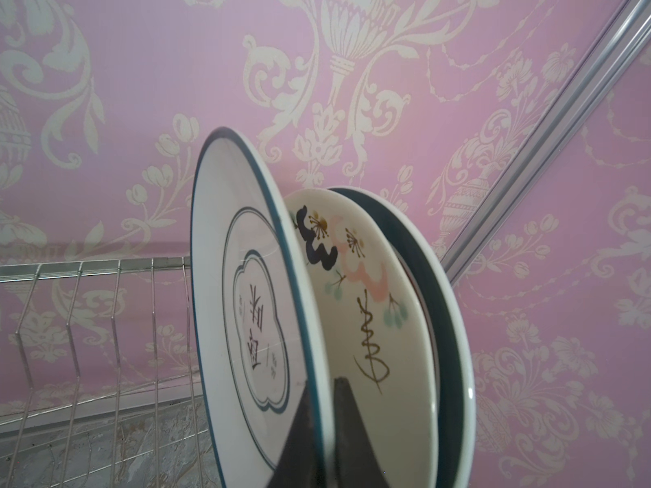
* **dist the cream floral plate at pixel (359, 304) to the navy-rimmed ceramic plate at pixel (254, 295):** 63 mm.
* **viewer distance to the spot at pixel (4, 74):** 191 mm.
* **camera-to-navy-rimmed ceramic plate at pixel (254, 295) distance:** 160 mm.
